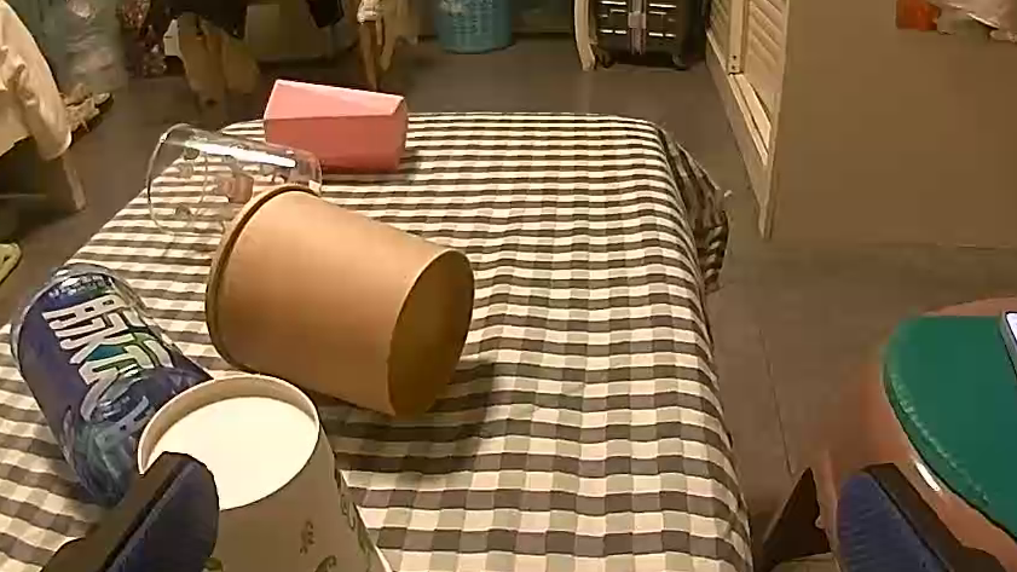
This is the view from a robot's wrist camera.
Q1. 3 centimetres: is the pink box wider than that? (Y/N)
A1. Y

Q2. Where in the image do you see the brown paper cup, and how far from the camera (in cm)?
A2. (337,292), 27.4 centimetres

